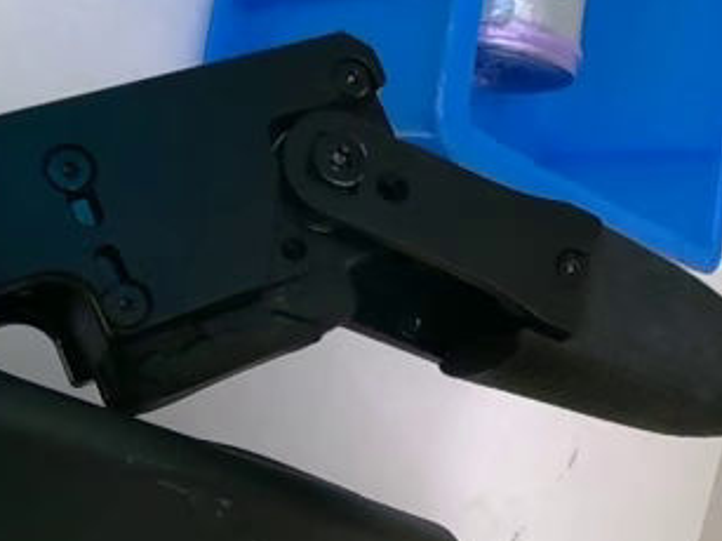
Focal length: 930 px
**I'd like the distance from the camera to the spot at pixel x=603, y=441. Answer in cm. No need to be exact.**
40

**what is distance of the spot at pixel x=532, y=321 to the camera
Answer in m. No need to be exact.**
0.09

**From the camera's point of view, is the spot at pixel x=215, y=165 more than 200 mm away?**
no

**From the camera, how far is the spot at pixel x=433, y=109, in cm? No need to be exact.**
16

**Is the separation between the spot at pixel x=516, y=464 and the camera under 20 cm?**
no

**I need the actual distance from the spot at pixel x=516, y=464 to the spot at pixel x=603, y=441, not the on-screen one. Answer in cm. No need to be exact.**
7

